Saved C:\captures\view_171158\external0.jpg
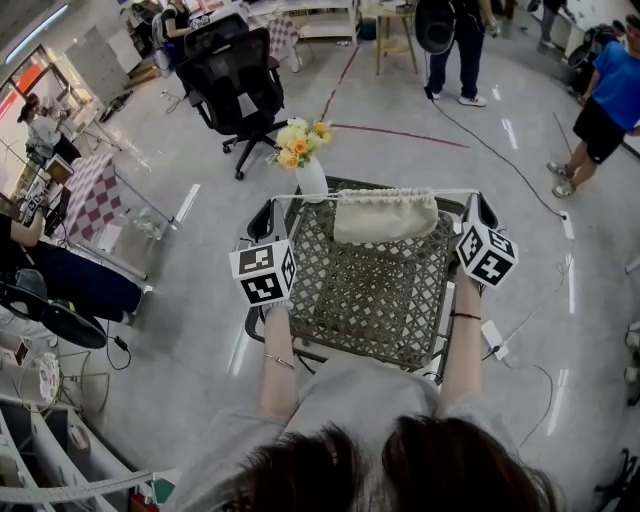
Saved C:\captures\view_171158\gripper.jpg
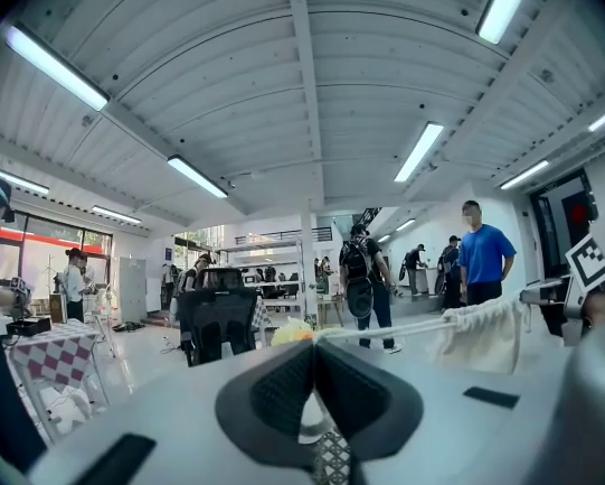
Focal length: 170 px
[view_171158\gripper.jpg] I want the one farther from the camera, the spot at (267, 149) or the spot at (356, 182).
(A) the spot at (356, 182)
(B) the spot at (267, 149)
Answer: (A)
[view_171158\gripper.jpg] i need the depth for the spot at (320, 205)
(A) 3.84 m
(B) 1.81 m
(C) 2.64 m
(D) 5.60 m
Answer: (A)
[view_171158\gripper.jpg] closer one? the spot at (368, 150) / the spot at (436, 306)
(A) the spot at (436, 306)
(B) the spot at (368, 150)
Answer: (B)
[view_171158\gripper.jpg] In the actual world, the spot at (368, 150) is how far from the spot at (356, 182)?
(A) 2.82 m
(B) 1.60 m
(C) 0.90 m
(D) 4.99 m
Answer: (C)
